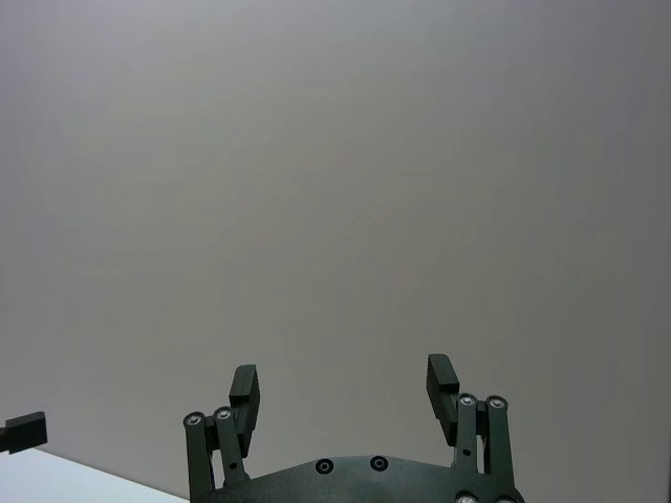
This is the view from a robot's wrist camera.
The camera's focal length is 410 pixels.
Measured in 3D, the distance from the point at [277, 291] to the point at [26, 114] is 408 millimeters.
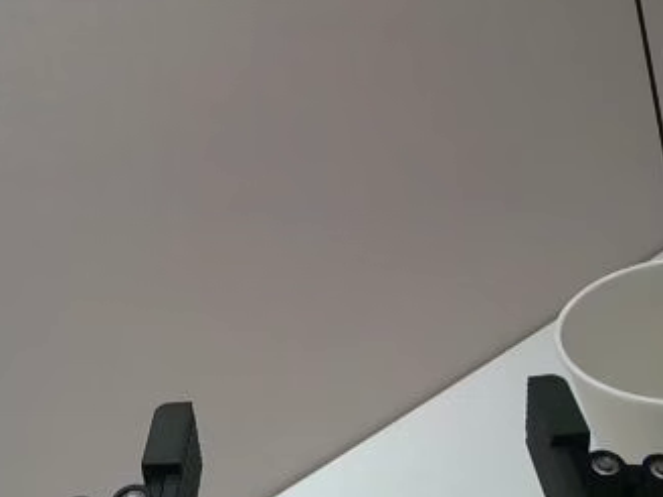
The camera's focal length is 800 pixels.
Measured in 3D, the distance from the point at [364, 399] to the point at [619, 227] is 198 millimeters.
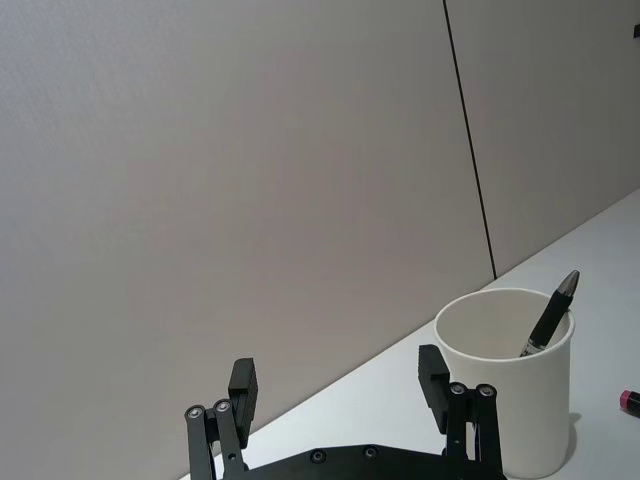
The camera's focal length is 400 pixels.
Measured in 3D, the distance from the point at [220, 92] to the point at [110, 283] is 180 millimeters.
